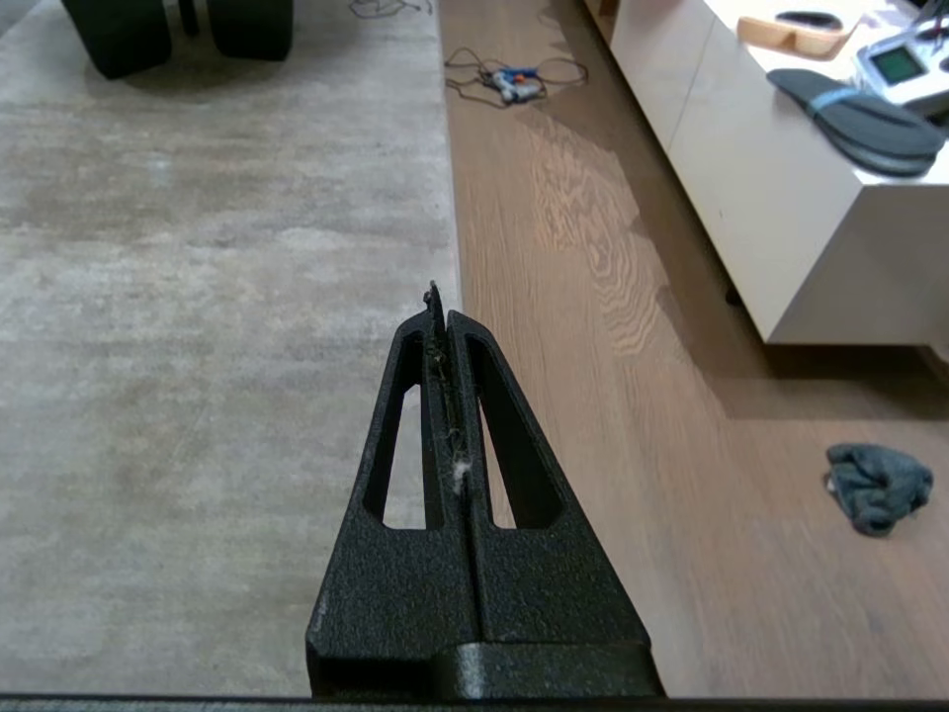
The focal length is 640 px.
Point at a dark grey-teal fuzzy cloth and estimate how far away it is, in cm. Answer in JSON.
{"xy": [881, 481], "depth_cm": 91.6}
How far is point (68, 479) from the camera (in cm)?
97.2
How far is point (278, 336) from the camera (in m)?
1.170
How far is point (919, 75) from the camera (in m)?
0.887
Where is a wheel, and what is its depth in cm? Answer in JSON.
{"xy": [248, 38], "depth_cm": 190.2}
